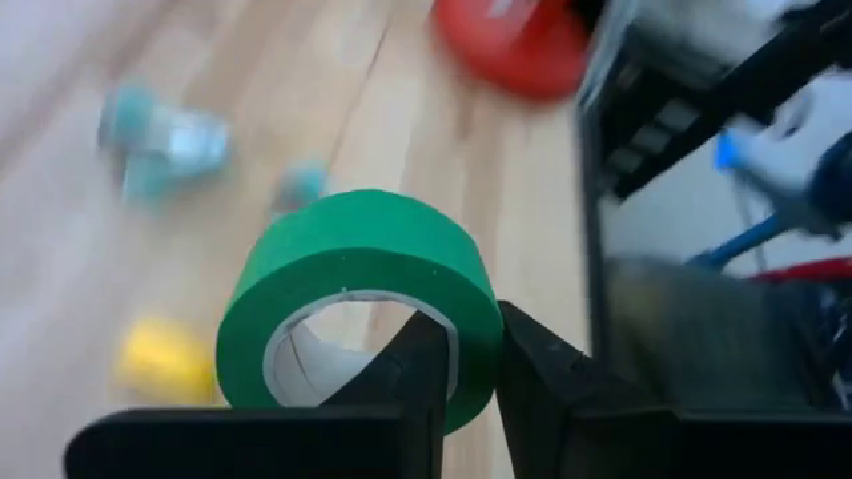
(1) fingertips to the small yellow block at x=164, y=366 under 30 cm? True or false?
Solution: True
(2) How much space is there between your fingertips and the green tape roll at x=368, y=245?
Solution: 41 mm
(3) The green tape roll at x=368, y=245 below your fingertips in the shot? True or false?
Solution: False
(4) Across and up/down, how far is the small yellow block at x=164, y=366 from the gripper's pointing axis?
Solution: Left 135 mm, down 67 mm
